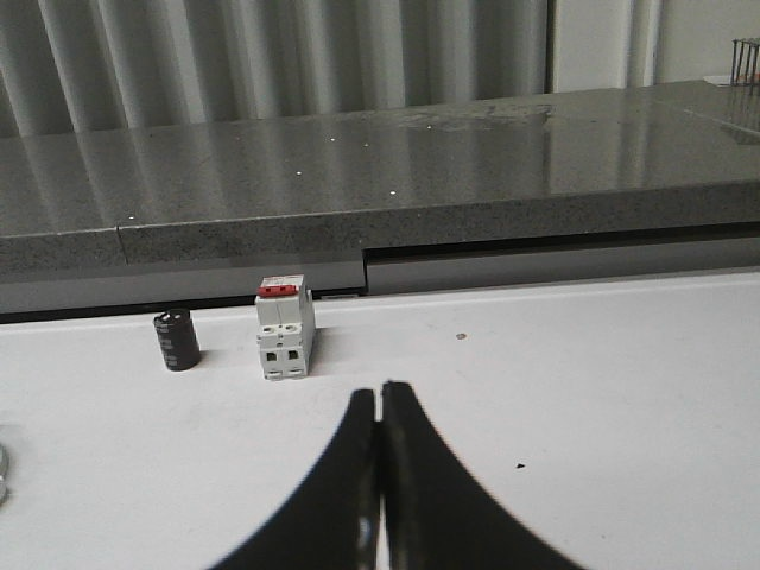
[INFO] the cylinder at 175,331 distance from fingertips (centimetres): 40.6
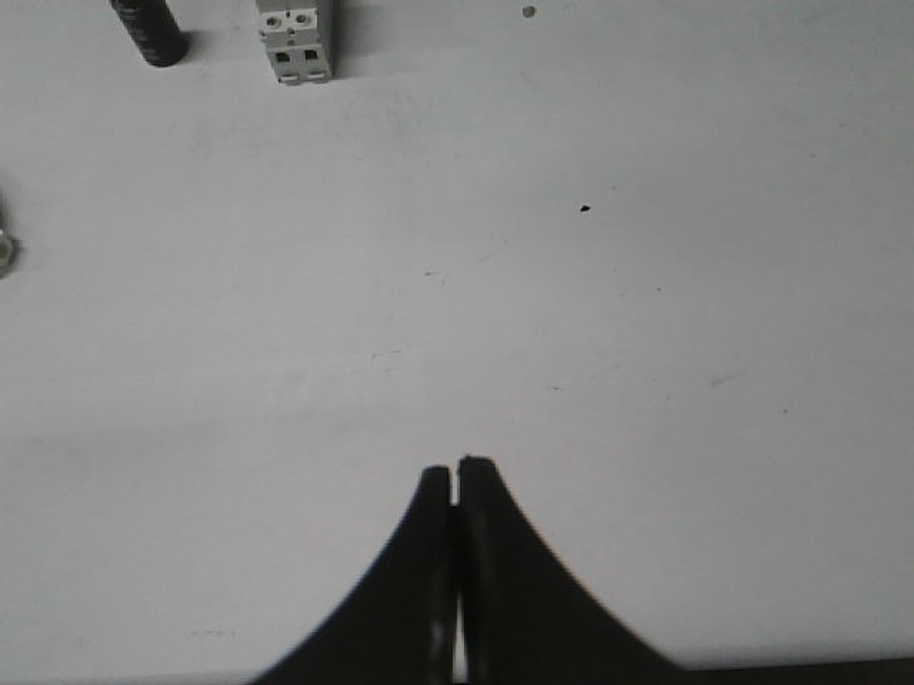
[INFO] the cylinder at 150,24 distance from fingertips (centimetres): 43.4
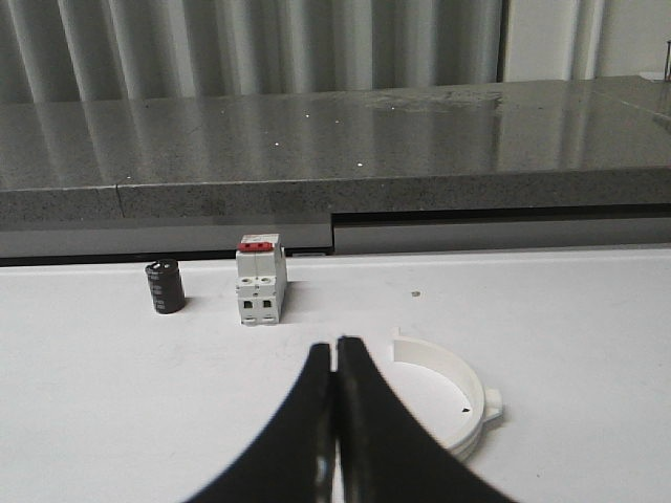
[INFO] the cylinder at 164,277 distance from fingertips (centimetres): 40.3
